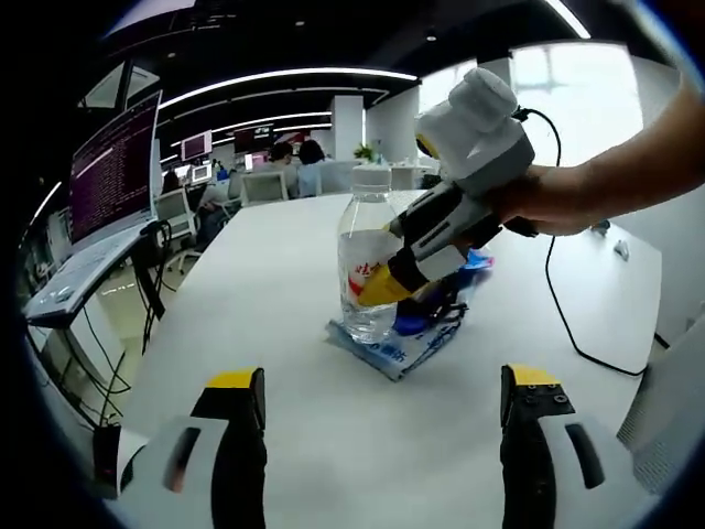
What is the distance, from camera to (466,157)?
0.404 ft

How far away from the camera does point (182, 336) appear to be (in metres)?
0.235

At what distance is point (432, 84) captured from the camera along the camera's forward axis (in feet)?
10.683

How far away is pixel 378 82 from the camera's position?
406.9cm

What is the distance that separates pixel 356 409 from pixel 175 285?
2.512 m

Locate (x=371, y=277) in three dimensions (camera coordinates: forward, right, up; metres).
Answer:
(0.192, -0.003, -0.004)

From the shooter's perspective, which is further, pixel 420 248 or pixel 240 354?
pixel 240 354

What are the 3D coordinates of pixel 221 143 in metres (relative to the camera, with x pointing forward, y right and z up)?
(4.537, -4.087, 3.431)

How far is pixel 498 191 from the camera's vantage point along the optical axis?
0.134 m

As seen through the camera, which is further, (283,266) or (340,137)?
(340,137)

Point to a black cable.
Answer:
[568,331]

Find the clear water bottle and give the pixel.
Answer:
(367,265)

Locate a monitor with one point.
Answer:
(114, 171)

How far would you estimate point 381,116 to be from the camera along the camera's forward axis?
527.2cm

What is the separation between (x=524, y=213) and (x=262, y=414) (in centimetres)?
19.6

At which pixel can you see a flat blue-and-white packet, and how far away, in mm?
[391, 348], 234 mm

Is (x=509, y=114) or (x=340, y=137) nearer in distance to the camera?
(x=509, y=114)

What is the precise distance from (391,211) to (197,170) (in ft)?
11.840

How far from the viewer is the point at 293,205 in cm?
89.9

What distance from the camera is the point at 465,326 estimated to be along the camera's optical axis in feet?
0.893

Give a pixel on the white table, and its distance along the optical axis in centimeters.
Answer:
(286,309), 30.4 centimeters

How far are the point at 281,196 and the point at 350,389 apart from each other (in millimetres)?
2100
